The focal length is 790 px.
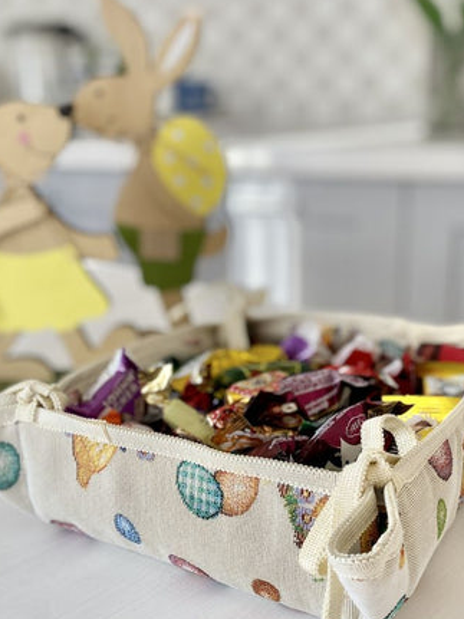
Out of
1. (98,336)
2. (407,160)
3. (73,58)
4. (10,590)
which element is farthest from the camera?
(73,58)

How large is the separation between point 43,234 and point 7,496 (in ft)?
1.16

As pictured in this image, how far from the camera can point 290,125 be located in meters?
2.59

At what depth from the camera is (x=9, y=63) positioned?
114 inches

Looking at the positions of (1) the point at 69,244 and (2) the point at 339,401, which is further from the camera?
(1) the point at 69,244

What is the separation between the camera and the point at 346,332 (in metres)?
0.72

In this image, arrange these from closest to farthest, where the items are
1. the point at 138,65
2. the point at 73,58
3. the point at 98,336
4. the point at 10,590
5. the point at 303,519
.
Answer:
the point at 303,519 < the point at 10,590 < the point at 138,65 < the point at 98,336 < the point at 73,58

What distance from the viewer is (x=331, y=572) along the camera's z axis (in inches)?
15.4

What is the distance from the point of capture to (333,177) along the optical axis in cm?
188

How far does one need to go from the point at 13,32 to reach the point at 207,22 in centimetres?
61

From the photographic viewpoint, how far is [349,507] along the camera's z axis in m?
0.40

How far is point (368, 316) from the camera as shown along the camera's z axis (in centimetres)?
72

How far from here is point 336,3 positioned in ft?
7.98

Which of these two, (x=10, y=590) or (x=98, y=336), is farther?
(x=98, y=336)

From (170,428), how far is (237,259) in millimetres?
1635

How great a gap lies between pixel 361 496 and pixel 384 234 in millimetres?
1530

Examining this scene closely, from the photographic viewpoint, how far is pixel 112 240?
2.78 ft

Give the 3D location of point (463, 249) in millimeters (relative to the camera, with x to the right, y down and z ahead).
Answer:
(536, -140, 1813)

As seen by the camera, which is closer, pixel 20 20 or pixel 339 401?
pixel 339 401

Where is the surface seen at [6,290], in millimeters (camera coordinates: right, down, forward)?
(-240, -20, 862)

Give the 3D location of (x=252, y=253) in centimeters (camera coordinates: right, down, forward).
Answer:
(6, -15, 215)

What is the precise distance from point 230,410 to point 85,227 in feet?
1.23

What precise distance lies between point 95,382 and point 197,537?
0.18 meters
